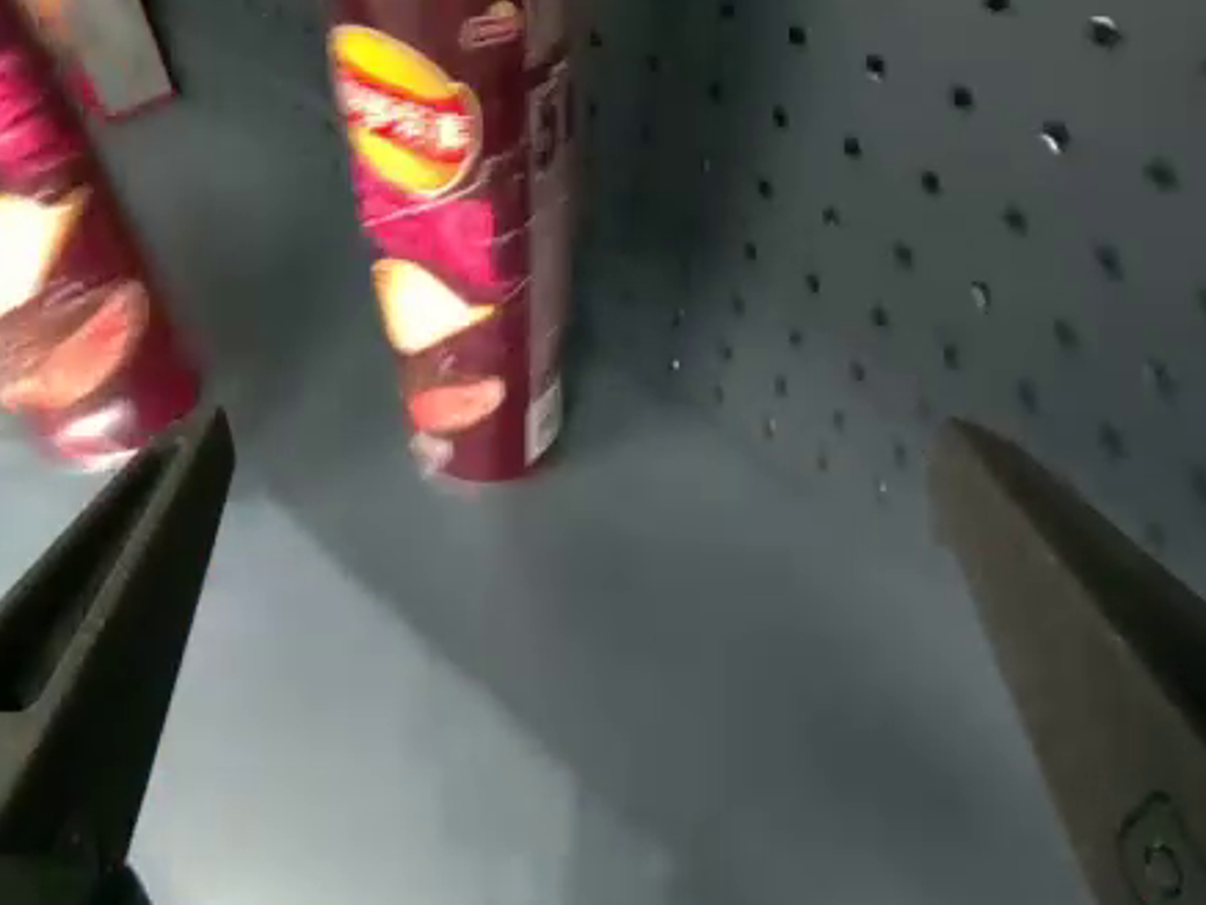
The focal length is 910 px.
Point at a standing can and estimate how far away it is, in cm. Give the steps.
Location: (456, 222)
Edge pixels: (366, 228), (570, 224)
Size in the image = sqrt((570 - 366)^2 + (228 - 224)^2) = 204 px
Actual size ≈ 6.4 cm
Distance from the camera = focal length * actual size / size in the image = 910 * 6.4 / 204 = 28.5 cm
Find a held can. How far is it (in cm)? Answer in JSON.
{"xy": [28, 249], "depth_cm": 23.2}
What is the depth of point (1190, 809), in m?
0.075
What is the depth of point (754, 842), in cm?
29.0
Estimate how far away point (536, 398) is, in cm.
33.9
